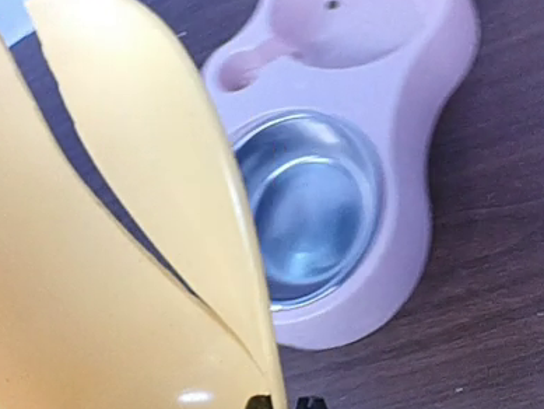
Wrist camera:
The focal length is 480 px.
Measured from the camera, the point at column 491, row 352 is 245 millimeters away.
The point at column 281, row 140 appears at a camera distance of 298 millimeters.
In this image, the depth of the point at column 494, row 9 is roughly 300 millimeters.
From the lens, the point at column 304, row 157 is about 301 millimeters away.
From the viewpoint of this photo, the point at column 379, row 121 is 259 millimeters away.
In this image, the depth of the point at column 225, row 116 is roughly 306 millimeters.
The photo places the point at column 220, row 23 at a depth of 414 millimeters.
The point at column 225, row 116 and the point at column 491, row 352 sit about 220 millimeters from each other.
